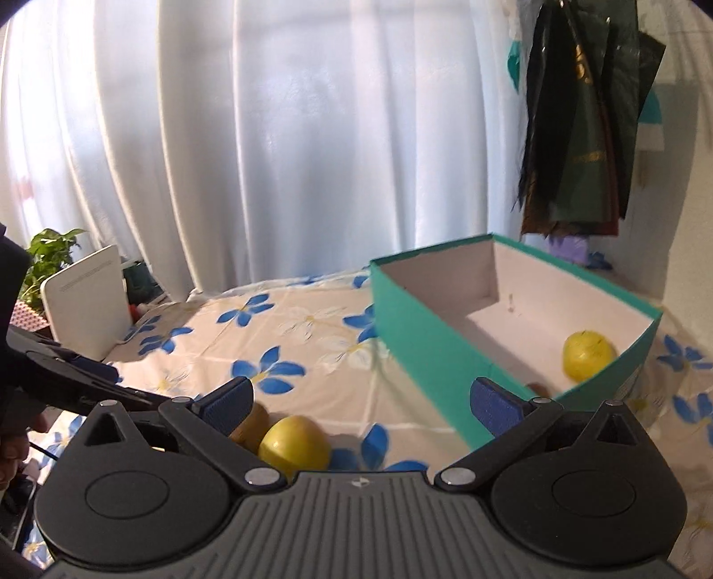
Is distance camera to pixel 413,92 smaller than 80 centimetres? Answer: Yep
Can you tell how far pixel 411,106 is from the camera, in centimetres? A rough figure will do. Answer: Roughly 54 centimetres from the viewpoint.
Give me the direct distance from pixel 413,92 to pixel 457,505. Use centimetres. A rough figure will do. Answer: roughly 64 centimetres
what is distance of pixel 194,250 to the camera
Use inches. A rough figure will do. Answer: Pixel 194,250 sits about 25 inches away.
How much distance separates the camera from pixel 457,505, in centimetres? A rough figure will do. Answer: Approximately 5 centimetres.
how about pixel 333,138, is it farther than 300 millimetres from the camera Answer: Yep
